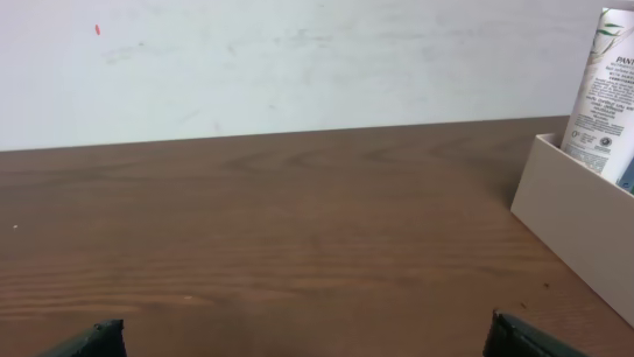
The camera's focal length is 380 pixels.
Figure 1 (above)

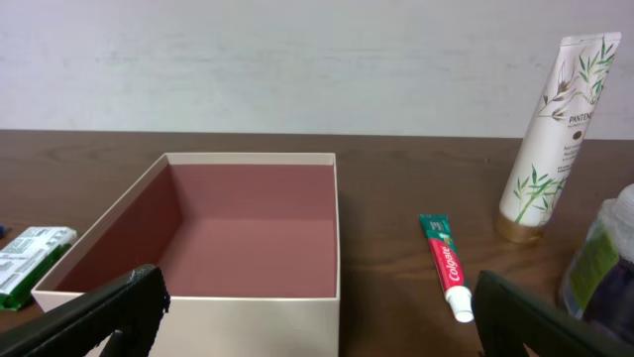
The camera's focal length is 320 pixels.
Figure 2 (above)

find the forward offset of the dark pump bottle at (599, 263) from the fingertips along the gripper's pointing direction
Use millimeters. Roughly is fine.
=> 115 mm.
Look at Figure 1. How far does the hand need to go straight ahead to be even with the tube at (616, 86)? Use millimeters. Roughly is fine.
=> 237 mm.
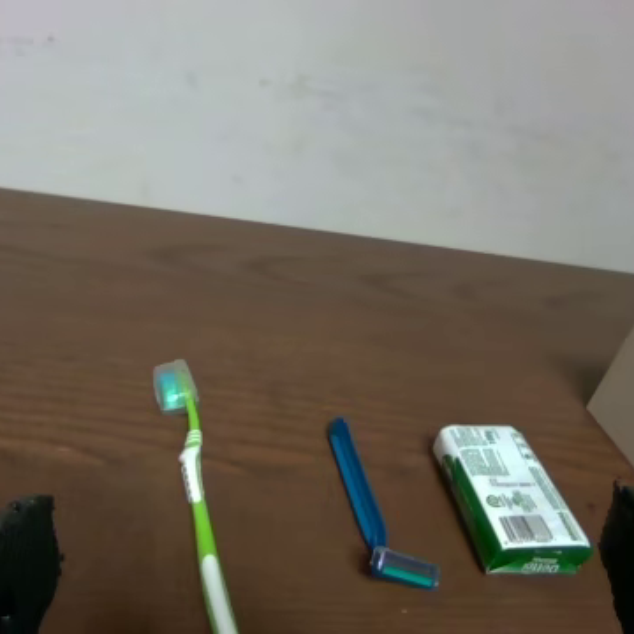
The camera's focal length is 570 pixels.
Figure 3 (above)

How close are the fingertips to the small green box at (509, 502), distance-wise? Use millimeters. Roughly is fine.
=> 239 mm.
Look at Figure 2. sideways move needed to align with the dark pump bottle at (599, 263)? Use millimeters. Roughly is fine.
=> 208 mm to the right.
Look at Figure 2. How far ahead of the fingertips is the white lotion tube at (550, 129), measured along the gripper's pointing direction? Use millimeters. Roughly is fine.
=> 210 mm.
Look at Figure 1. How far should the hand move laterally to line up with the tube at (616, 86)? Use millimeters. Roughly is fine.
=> 252 mm to the right.
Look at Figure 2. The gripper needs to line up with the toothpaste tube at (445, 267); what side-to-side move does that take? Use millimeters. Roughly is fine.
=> 123 mm to the right.
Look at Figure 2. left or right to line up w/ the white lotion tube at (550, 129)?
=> Right.
